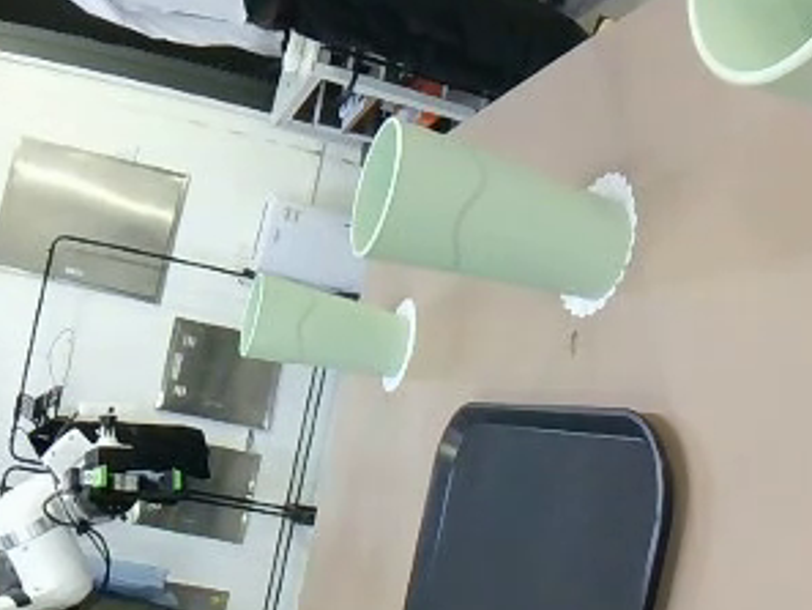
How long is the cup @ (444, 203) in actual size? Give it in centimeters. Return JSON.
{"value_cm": 17.6}
